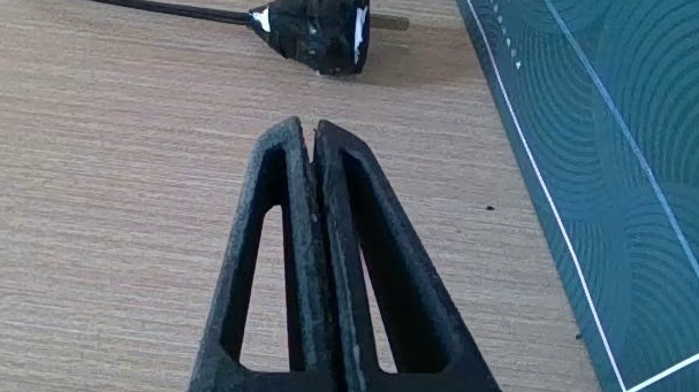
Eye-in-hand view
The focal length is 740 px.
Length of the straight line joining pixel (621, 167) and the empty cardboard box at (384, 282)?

not visible

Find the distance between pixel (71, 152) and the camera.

around 251mm

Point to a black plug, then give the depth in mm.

(320, 29), 268mm

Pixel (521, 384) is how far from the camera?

around 243mm

